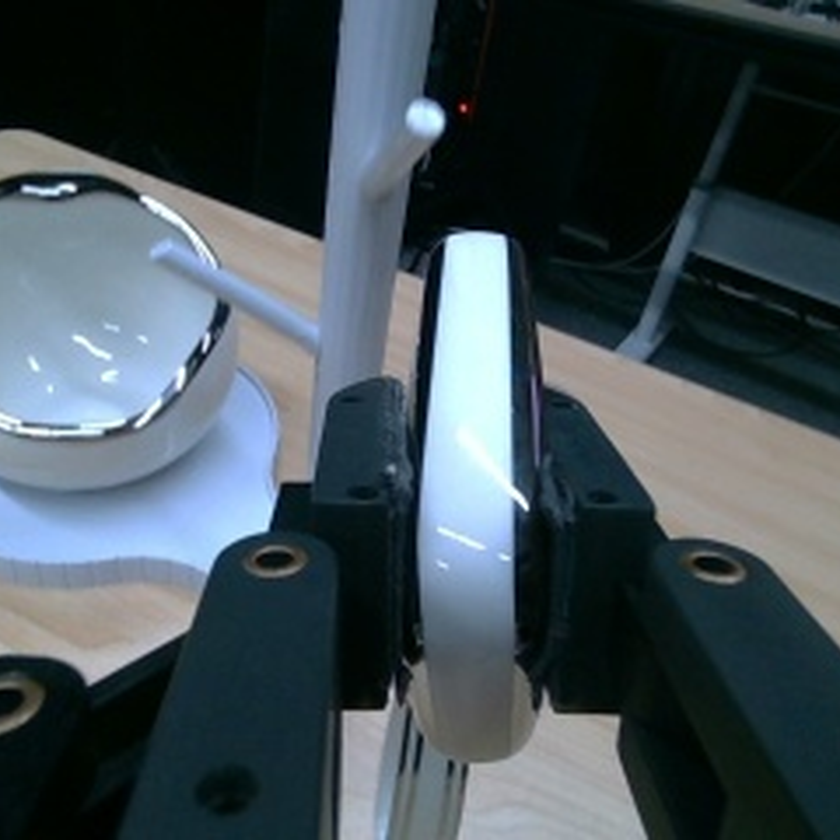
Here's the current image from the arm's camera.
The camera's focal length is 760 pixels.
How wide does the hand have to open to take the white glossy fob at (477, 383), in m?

0.012 m.

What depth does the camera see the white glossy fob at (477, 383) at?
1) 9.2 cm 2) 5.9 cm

1

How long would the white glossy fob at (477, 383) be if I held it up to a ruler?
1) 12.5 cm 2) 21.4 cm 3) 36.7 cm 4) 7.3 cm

4

